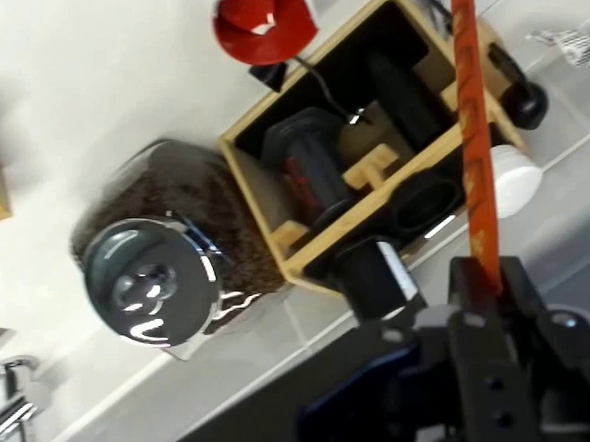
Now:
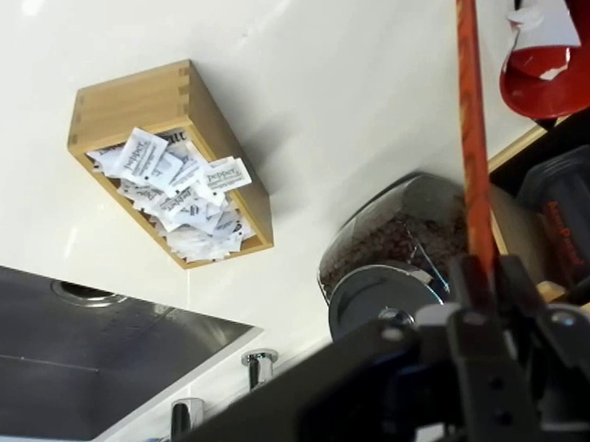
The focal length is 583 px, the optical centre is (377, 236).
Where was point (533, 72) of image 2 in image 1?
[244, 26]
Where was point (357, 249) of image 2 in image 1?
[108, 212]
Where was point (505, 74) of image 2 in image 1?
[216, 21]
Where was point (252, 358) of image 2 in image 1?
[7, 368]
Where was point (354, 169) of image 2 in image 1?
[97, 137]
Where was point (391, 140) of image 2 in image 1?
[132, 105]
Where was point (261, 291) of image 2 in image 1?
[7, 284]
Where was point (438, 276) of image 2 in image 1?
[190, 225]
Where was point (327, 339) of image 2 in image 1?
[93, 335]
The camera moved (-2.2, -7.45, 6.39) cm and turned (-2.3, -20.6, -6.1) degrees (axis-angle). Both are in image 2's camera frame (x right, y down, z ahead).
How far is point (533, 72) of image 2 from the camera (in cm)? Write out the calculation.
Match in image 1: (244, 26)
Lens distortion: small
With the camera's turn undone = (244, 26) rotated by (2.3, 20.6, 6.1) degrees = (480, -1)
Disparity in y = -1 − 72 = -73 px
Pixels from centre = -1 − 236 = -237 px
Depth = (focal length × move down − pixels from centre × move ahead) / disparity = (583 × (-7.45) − (-237) × 6.39) / (-73) = (-4343.35 − (-1514.43)) / (-73) = -2828.92 / (-73) = 38.8 cm
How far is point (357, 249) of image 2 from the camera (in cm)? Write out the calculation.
Match in image 1: (108, 212)
Lens distortion: small
With the camera's turn undone = (108, 212) rotated by (2.3, 20.6, 6.1) degrees = (339, 176)
Disparity in y = 176 − 249 = -73 px
Pixels from centre = 176 − 236 = -60 px
Depth = (focal length × move down − pixels from centre × move ahead) / disparity = (583 × (-7.45) − (-60) × 6.39) / (-73) = (-4343.35 − (-383.4)) / (-73) = -3959.95 / (-73) = 54.2 cm
